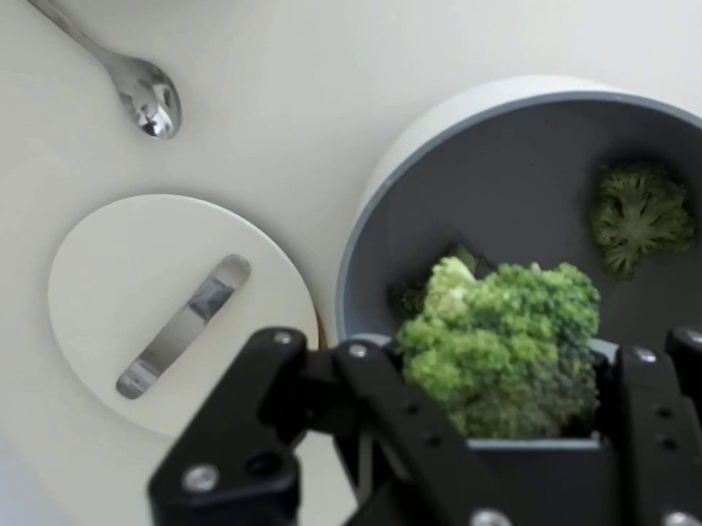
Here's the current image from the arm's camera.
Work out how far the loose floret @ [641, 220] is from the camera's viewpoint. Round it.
The depth is 12 in.
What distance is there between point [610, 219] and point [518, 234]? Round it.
Approximately 2 in.
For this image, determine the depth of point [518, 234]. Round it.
13 in.
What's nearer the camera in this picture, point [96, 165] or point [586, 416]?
I'd say point [586, 416].
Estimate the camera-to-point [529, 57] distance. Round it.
Roughly 12 in.
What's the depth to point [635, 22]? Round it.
Around 12 in.
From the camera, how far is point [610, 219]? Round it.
Maybe 13 in.
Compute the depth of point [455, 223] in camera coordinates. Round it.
I'd say 13 in.
